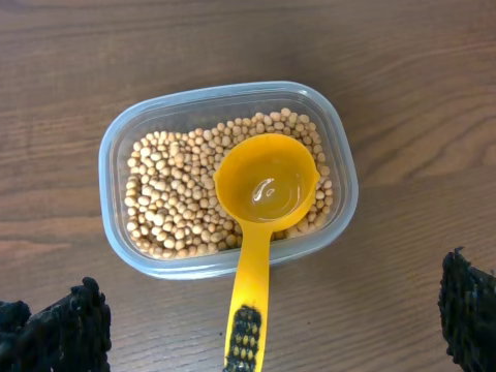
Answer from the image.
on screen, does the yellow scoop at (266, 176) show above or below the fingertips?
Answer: above
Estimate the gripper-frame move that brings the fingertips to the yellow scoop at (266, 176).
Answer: 0.2 centimeters right, 2.2 centimeters down, 14.5 centimeters forward
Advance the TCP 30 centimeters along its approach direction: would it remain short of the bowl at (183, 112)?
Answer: no
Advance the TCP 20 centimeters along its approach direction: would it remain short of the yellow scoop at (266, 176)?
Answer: no
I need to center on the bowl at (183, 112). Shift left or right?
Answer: left
